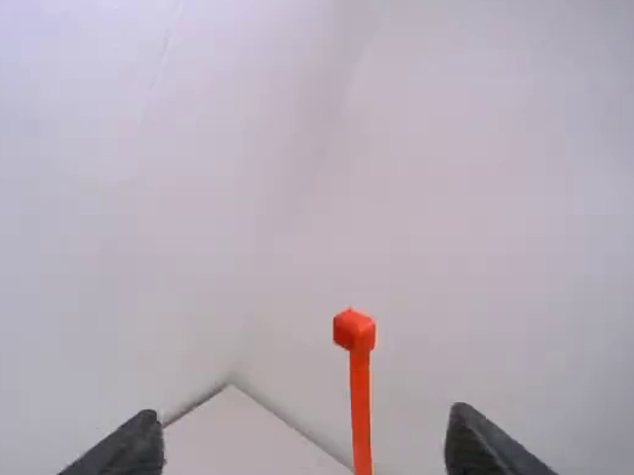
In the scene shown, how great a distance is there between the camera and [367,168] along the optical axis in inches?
35.23

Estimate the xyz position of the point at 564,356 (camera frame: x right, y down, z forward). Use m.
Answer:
(0.411, 0.199, 0.789)

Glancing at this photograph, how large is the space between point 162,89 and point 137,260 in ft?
0.714

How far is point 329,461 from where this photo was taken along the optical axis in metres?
0.961

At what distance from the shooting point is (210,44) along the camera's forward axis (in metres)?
0.537

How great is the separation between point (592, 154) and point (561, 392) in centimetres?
39.3

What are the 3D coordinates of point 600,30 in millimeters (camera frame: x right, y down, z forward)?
(424, -309, 730)

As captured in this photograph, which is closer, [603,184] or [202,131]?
[202,131]

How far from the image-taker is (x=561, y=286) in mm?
782

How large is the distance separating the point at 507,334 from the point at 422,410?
0.220 meters

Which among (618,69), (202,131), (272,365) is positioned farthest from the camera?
(272,365)

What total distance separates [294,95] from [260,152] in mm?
103

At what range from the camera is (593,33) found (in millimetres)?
734

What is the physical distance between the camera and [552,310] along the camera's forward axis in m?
0.790

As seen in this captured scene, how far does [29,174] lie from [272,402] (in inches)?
30.21

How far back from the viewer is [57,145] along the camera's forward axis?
426 mm

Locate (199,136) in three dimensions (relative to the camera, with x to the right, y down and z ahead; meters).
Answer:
(-0.146, -0.125, 0.592)

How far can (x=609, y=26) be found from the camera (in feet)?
2.379

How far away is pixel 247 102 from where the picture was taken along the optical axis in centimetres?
64.5

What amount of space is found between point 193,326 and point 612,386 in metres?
0.695

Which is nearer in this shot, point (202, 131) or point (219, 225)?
point (202, 131)

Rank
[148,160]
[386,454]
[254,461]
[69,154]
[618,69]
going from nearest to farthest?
1. [69,154]
2. [148,160]
3. [618,69]
4. [254,461]
5. [386,454]

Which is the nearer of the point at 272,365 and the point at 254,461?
the point at 254,461
